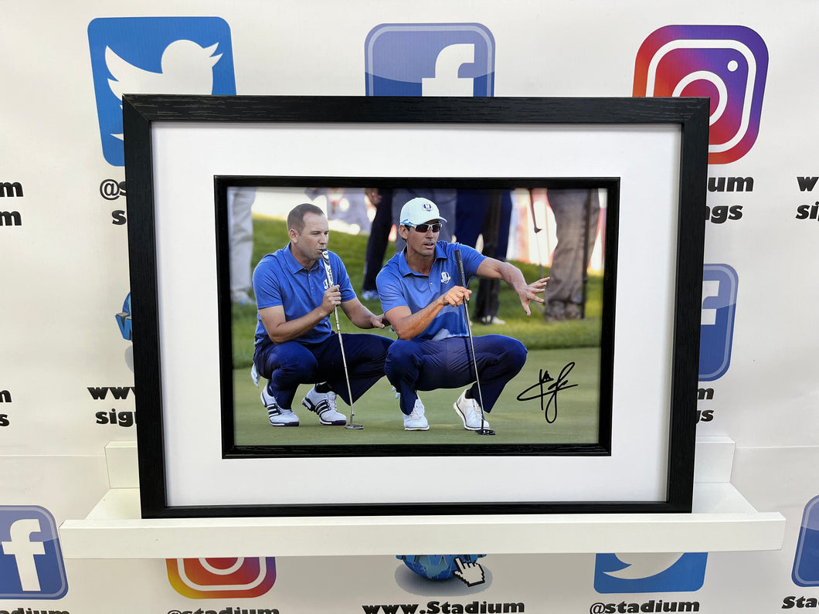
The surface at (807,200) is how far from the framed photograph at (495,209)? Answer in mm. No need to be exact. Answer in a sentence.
The framed photograph at (495,209) and the surface at (807,200) sit about 277 millimetres from each other.
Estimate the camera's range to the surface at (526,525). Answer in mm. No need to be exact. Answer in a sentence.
The range from the camera to the surface at (526,525) is 533 millimetres.
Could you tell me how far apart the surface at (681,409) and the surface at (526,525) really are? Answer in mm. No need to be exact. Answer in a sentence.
Going straight from the surface at (681,409) to the surface at (526,525) covers 152 millimetres.
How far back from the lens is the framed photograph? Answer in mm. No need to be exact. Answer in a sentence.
Looking through the camera, the framed photograph is about 544 millimetres away.
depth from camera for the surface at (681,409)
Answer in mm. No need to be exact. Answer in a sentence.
Measured from the camera, the surface at (681,409) is 545 millimetres away.
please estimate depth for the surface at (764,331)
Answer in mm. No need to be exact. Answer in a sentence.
From where the picture was taken, the surface at (764,331) is about 609 millimetres away.
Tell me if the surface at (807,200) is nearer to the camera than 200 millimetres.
no
